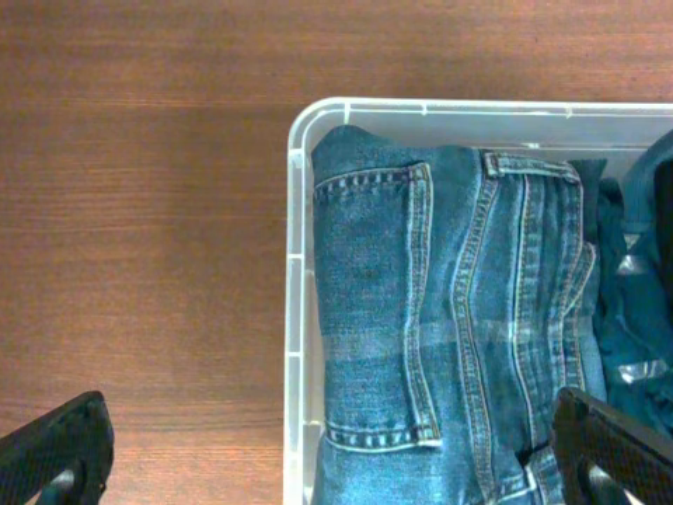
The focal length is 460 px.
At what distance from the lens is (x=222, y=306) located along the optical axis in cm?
37.5

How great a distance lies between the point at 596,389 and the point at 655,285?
0.256ft

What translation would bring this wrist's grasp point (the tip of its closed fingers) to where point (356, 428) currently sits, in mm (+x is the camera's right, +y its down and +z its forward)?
(11, 52, 126)

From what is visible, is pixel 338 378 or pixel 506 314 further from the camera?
pixel 506 314

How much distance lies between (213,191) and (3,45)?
234 millimetres

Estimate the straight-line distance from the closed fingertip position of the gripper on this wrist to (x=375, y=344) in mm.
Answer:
135

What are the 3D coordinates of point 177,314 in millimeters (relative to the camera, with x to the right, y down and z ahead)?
(-131, 51, 374)

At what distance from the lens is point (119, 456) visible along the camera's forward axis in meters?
0.359

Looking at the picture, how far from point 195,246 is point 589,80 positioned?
377mm

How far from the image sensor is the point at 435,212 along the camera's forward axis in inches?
9.79

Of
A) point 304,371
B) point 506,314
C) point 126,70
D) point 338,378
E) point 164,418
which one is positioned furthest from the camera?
point 126,70

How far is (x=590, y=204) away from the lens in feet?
0.935

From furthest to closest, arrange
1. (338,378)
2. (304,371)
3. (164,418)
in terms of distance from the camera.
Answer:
(164,418) > (304,371) > (338,378)

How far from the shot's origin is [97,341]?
0.370 meters

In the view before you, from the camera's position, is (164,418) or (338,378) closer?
(338,378)

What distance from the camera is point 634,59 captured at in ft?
1.341

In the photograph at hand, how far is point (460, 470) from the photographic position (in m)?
0.238

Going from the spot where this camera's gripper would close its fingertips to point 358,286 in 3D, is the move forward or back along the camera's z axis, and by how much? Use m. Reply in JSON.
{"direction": "forward", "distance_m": 0.134}

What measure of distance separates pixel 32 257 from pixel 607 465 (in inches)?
16.82

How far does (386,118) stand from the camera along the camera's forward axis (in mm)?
256

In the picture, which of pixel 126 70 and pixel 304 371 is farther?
pixel 126 70

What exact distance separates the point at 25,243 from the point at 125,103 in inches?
5.74

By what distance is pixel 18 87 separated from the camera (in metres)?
0.397

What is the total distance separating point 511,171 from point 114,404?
1.124 ft

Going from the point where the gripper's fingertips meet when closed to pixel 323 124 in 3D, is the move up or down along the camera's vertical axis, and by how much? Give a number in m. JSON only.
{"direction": "up", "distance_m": 0.106}

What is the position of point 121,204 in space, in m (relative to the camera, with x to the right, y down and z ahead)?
(-0.183, -0.041, 0.385)

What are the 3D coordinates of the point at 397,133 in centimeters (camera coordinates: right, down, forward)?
(3.6, -7.0, 26.9)
